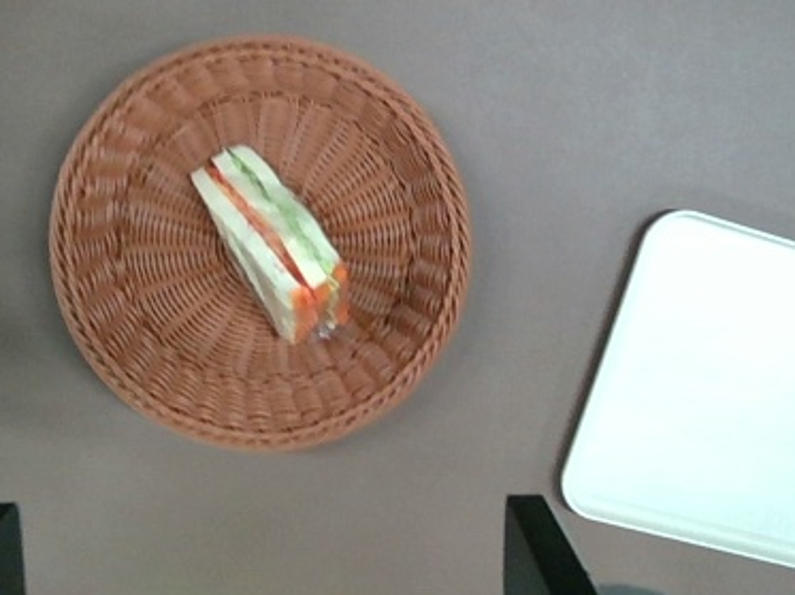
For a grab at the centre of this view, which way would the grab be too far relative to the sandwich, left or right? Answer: right
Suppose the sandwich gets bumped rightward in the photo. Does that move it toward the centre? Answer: yes
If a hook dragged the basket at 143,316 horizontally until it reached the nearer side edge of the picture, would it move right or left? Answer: left
